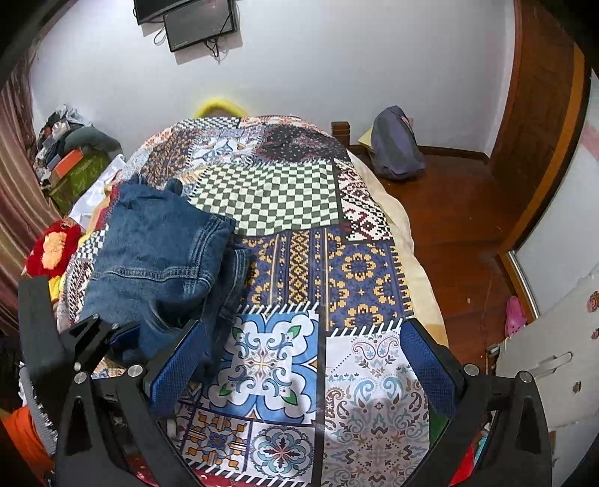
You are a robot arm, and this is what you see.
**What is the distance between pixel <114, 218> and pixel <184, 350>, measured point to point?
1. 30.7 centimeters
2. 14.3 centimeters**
1

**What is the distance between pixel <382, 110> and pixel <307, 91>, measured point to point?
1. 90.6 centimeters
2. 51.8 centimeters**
2

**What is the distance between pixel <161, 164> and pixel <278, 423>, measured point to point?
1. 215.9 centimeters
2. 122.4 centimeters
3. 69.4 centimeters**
3

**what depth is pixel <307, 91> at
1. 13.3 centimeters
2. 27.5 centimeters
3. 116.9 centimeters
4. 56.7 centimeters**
3

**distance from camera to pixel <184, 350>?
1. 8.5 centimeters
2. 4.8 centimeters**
1

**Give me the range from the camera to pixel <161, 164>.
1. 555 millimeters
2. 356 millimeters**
1

